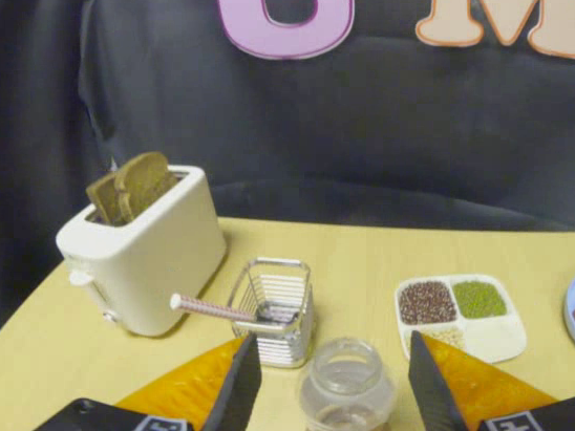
<question>Where along the depth axis is the cream-white toaster, counting from the camera?</question>
<answer>0.369 m</answer>
<question>What depth would a depth sensor at the camera report for point 167,129?</question>
<answer>0.808 m</answer>
<question>What distance separates the white rectangular tray from the camera?</question>
<answer>0.334 m</answer>
